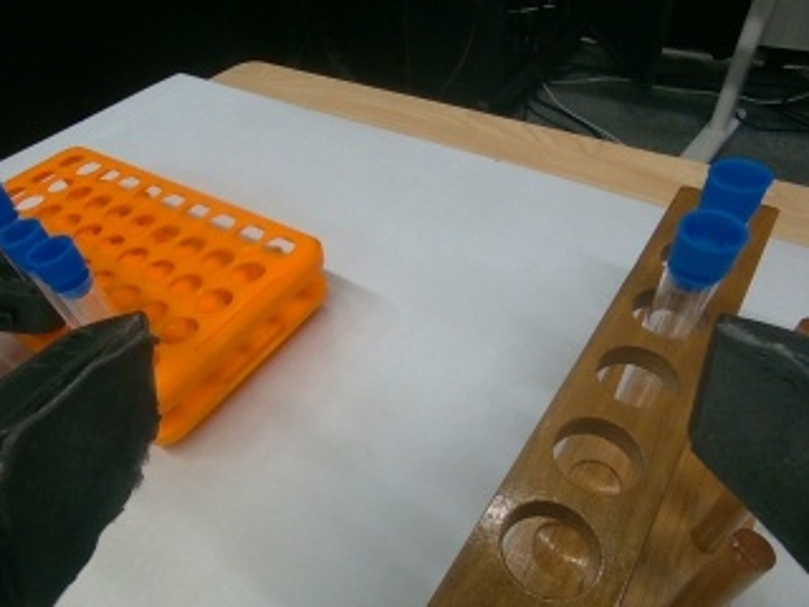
<question>To look directly at the blue cap near (714, 233), should a person facing the camera head-on turn left or right?</question>
<answer>Left</answer>
<question>Would turning the camera right swing it toward or away from the blue cap near (714, 233)?</question>
<answer>Toward</answer>
